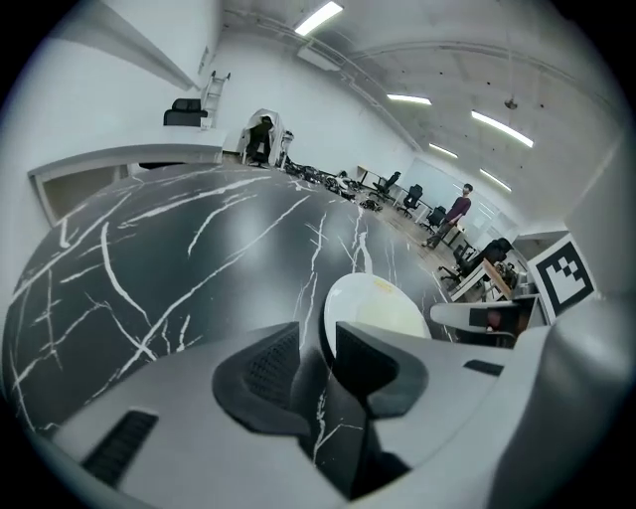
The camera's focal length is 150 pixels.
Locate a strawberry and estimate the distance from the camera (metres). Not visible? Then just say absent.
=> absent
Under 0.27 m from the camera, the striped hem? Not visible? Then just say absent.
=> absent
Check whether the camera can see a plate.
=> Yep
Camera distance of the spot at (407,177)?
=> 5.511 m, roughly.
